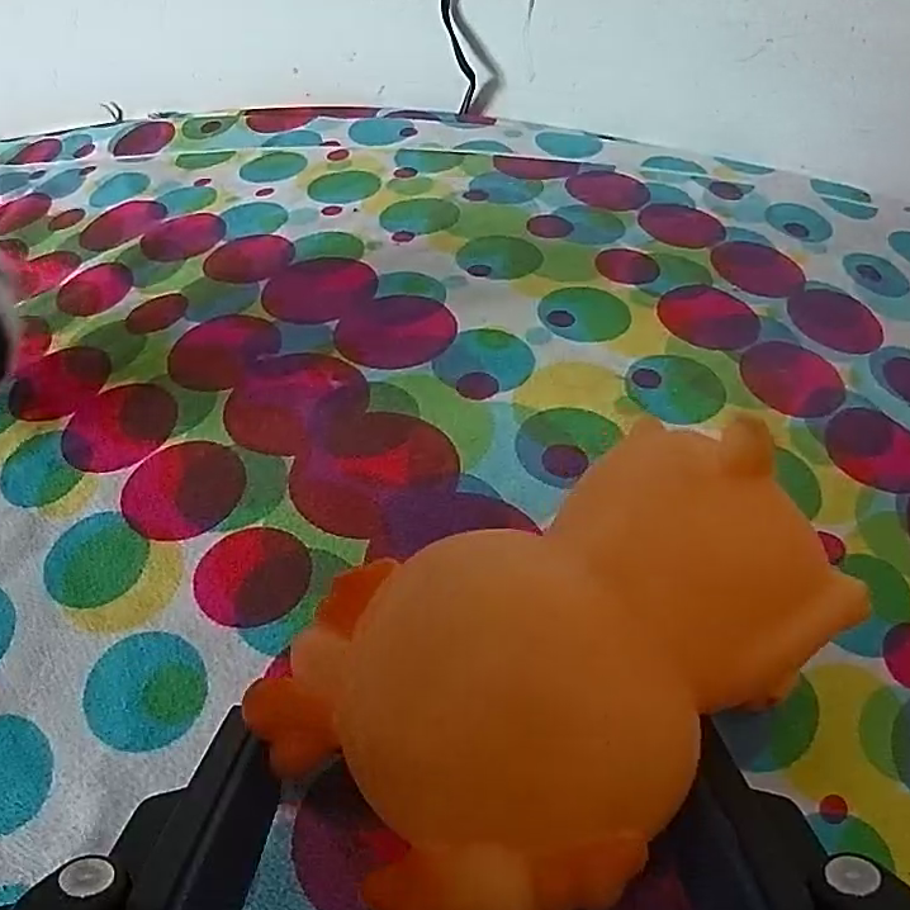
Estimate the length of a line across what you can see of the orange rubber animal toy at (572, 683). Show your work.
Real size ≈ 4.4 cm
Edge pixels: (479, 531), (661, 829)
Size in pixels = √((661 − 479)² + (829 − 531)²) = 349 px
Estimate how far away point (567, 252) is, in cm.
21.7
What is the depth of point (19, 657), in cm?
13.6
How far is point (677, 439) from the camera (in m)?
0.104
